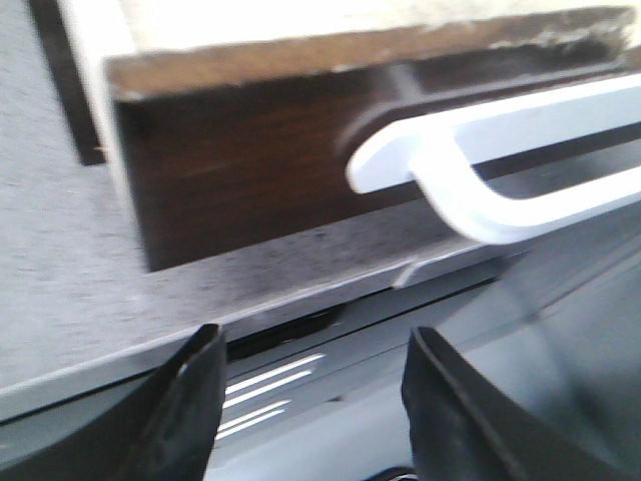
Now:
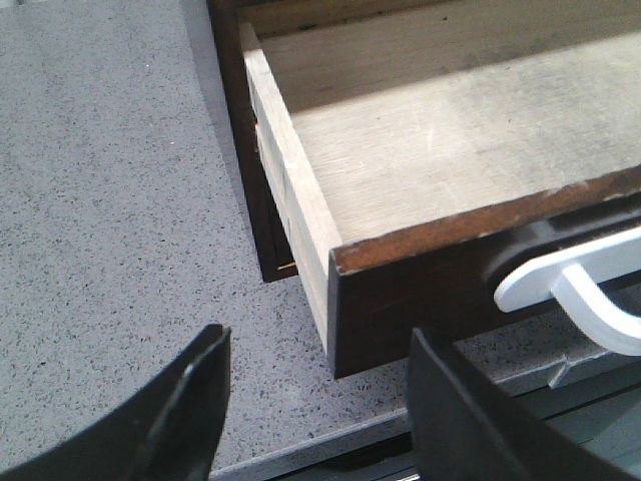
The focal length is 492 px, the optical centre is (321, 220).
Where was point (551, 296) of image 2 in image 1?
[413, 177]
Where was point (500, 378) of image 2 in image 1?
[347, 278]
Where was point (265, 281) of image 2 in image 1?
[83, 163]
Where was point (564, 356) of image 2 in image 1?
[413, 257]
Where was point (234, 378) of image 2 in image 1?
[38, 279]
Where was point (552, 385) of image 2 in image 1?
[400, 285]
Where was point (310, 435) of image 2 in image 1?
[135, 341]
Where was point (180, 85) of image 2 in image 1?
out of view
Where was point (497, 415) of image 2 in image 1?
on the gripper
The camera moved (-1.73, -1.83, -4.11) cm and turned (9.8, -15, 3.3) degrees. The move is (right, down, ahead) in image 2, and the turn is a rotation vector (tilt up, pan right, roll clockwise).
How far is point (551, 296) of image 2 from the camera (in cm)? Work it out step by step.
Match in image 1: (413, 177)
Lens distortion: small
Without the rotation = (413, 177) rotated by (-9.8, 15, -3.3) degrees = (556, 252)
Shift in y = 252 - 296 = -44 px
Pixels from centre = 252 - 220 = 32 px
Depth = (focal length * move down - pixels from centre * move ahead) / shift = (492 * (-1.83) - 32 * (-4.11)) / (-44) = (-900.36 - (-131.52)) / (-44) = -768.84 / (-44) = 17.5 cm
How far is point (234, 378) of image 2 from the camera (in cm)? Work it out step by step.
Match in image 1: (38, 279)
Lens distortion: small
Without the rotation = (38, 279) rotated by (-9.8, 15, -3.3) degrees = (189, 368)
Shift in x = 189 - 234 = -45 px
Pixels from centre = 189 - 321 = -132 px
Depth = (focal length * move right - pixels from centre * move ahead) / shift = (492 * (-1.73) - (-132) * (-4.11)) / (-45) = (-851.16 - 542.52) / (-45) = -1393.68 / (-45) = 31.0 cm
